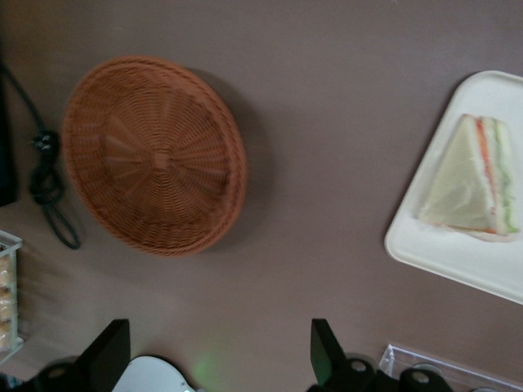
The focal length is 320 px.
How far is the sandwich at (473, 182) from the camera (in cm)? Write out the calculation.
Physical span ~ 14.3 cm
Endpoints: (468, 231), (482, 117)
Span in pixels = sqrt((482 - 468)**2 + (231 - 117)**2) = 115 px
Distance = focal length * physical span / span in pixels = 320 * 14.3 / 115 = 39.8 cm
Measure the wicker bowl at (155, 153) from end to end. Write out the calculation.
Physical span ~ 28.4 cm
Endpoints: (108, 61), (202, 248)
Span in pixels = sqrt((202 - 108)**2 + (248 - 61)**2) = 209 px
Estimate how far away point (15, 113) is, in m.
0.545
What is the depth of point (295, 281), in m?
0.523
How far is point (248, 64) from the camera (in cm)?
42.6
